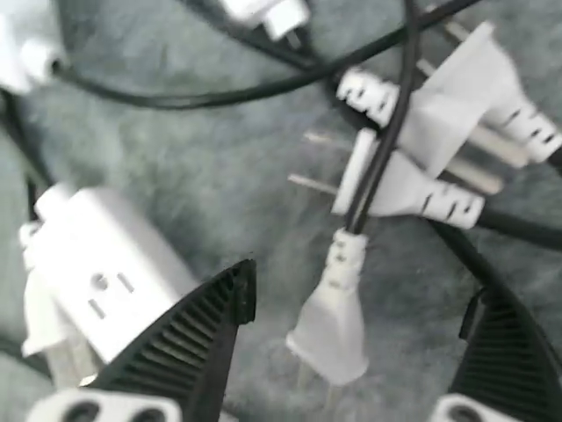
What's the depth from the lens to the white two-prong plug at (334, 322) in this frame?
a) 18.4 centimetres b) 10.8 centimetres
b
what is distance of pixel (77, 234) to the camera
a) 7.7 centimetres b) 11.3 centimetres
b
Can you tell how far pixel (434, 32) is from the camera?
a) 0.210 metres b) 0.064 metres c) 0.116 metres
c
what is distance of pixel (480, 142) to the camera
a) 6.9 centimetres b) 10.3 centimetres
b
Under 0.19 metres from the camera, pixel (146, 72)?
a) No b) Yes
b
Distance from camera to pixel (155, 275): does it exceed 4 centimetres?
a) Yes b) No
a
